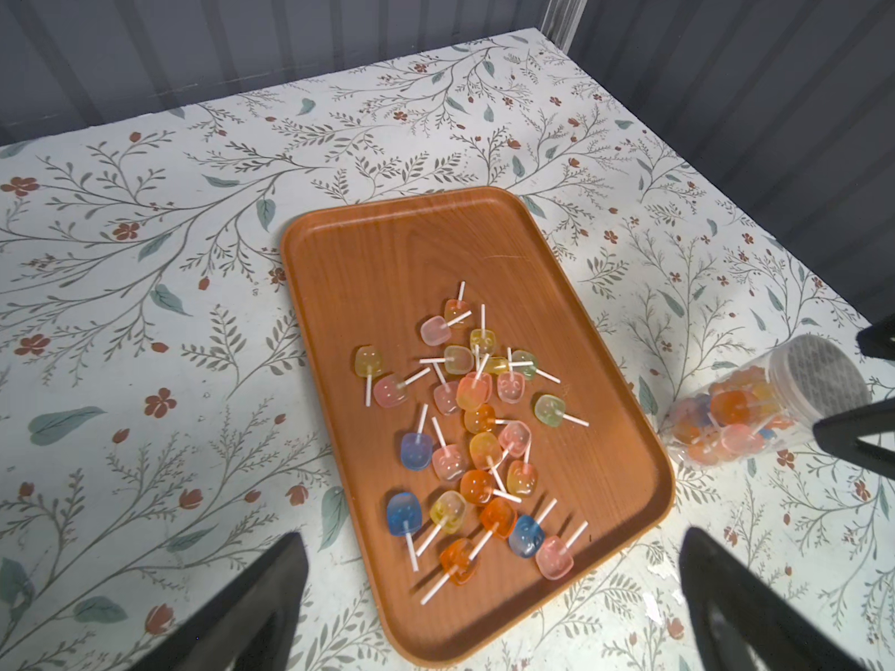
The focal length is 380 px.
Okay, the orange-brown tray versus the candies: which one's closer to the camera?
candies

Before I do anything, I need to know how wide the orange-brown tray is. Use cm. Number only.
22.6

